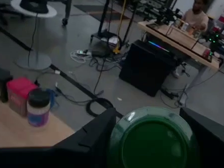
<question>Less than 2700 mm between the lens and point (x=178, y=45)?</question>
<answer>yes</answer>
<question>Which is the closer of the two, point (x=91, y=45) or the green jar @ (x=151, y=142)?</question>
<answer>the green jar @ (x=151, y=142)</answer>
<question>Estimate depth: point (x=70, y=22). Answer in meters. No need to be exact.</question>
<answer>about 3.36 m</answer>
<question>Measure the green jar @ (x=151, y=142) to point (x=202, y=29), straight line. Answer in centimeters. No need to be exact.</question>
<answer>about 262 cm</answer>
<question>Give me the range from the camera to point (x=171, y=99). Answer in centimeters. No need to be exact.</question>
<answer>about 242 cm</answer>
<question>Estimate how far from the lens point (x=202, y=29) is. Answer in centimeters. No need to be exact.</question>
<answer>about 221 cm</answer>
